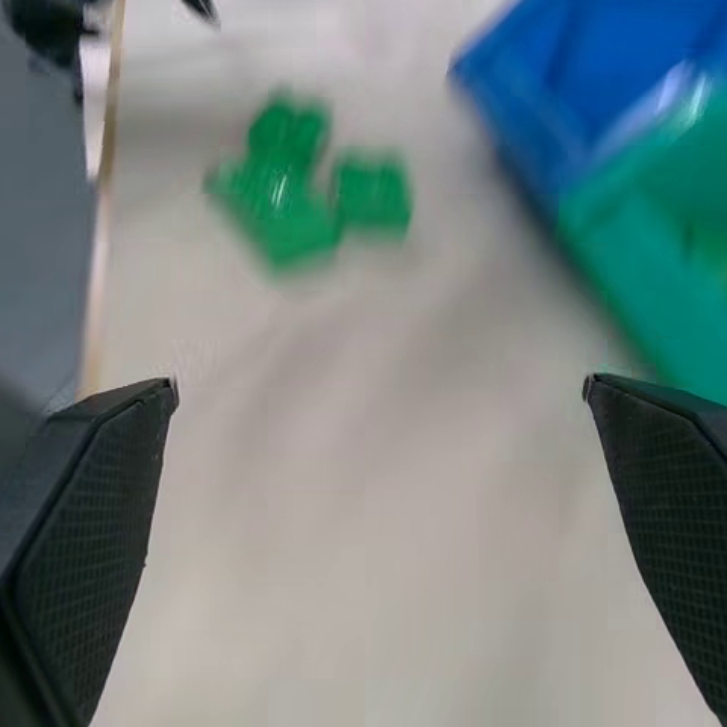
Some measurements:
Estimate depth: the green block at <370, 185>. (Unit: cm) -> The depth is 25.2 cm.
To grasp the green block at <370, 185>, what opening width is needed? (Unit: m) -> Looks like 0.033 m.
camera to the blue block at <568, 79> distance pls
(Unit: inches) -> Close to 12.4 in.
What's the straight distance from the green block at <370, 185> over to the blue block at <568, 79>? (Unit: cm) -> I'd say 14.5 cm.
